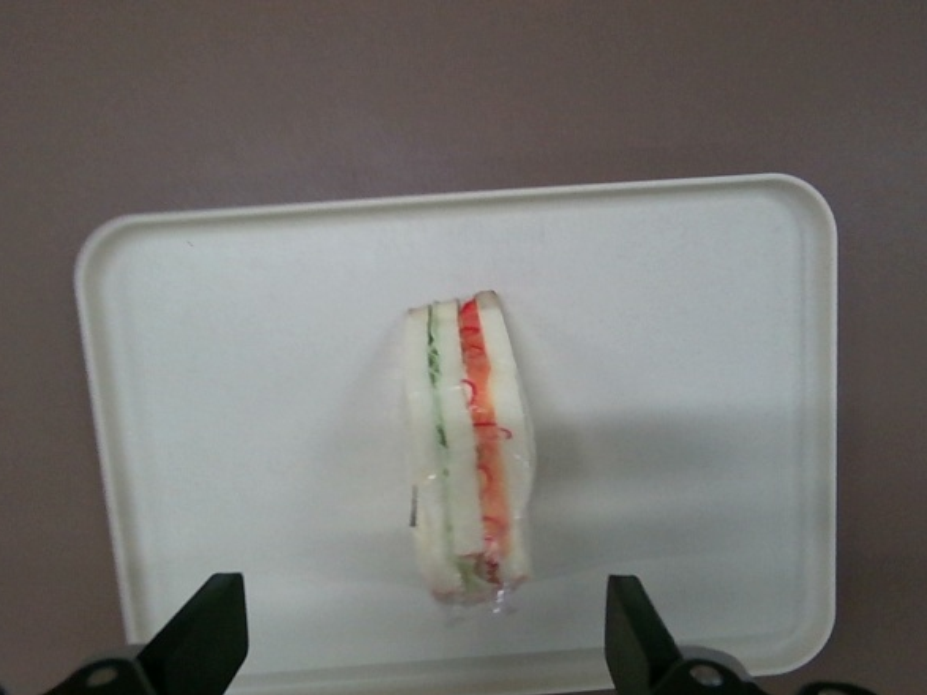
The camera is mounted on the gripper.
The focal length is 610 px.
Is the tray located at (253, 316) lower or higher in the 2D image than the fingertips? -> Higher.
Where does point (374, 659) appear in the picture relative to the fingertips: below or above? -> Below.
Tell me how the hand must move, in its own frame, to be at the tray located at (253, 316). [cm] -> 10.2 cm to the left / 6.3 cm up / 16.4 cm forward.
